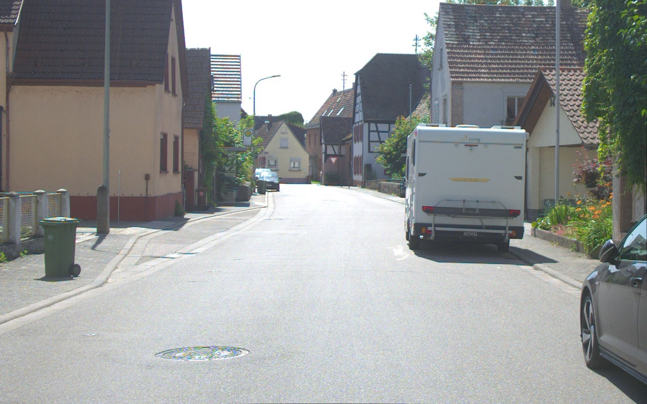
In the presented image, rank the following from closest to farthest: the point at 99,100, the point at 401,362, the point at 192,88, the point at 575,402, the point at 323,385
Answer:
the point at 575,402, the point at 323,385, the point at 401,362, the point at 99,100, the point at 192,88

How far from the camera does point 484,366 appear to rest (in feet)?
31.2

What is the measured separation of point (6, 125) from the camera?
36.7 meters

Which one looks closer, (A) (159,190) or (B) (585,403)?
(B) (585,403)

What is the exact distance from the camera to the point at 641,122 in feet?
60.2

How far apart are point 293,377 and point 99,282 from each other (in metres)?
9.31

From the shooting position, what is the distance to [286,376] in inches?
356

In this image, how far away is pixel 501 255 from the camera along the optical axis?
2433 centimetres

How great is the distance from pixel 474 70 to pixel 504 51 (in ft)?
7.07

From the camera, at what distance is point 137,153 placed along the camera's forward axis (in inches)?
1461

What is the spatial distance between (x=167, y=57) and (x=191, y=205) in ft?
21.7

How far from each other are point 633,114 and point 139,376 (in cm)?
1165

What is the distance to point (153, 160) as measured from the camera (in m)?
37.1

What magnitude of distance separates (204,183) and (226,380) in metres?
39.1

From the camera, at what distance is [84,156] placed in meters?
37.0

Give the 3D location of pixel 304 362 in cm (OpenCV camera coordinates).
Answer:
(-14, 137, 965)

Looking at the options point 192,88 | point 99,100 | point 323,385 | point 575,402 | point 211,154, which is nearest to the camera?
point 575,402

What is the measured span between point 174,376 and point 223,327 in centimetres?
293

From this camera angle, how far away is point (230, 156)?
5144cm

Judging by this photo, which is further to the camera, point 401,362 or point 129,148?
point 129,148

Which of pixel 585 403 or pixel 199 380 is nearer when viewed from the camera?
pixel 585 403

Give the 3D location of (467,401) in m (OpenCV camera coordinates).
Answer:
(1.01, 1.40, 7.99)

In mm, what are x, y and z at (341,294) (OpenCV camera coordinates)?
(274, 1290, 15466)
